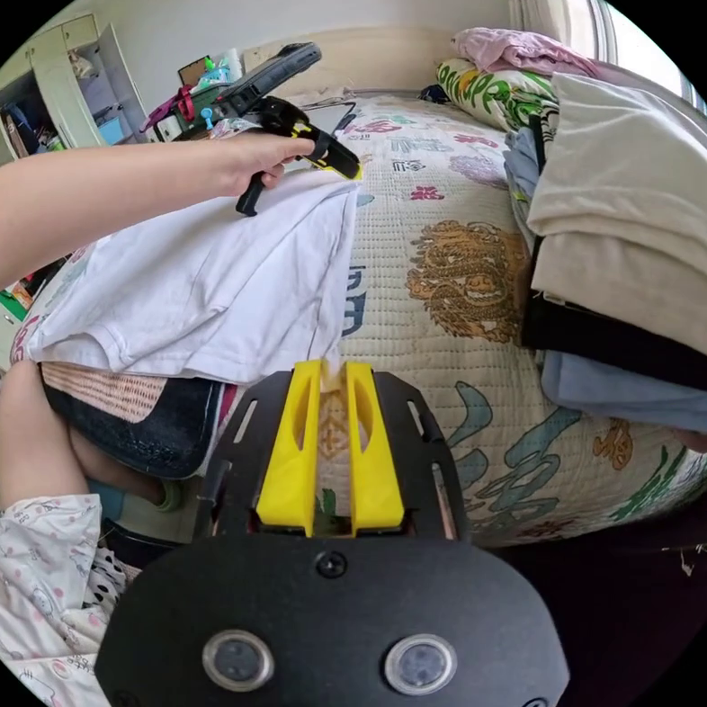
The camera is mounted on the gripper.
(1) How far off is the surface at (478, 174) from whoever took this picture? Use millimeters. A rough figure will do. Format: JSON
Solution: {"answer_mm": 371}
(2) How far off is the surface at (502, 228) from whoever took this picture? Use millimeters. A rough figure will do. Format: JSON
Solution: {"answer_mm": 276}
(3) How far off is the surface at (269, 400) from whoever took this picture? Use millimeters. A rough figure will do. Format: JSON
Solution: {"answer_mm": 91}
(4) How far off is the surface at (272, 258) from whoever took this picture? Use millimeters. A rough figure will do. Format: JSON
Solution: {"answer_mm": 255}
